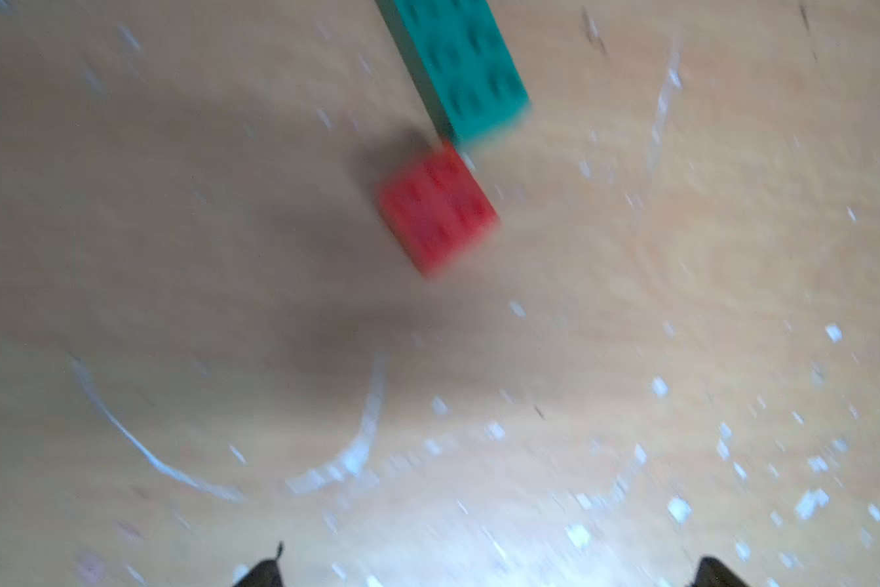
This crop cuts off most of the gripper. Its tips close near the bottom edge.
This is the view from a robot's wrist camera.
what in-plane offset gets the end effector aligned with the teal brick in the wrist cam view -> 1.3 cm left / 11.0 cm up
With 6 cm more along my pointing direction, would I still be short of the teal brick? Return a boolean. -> True
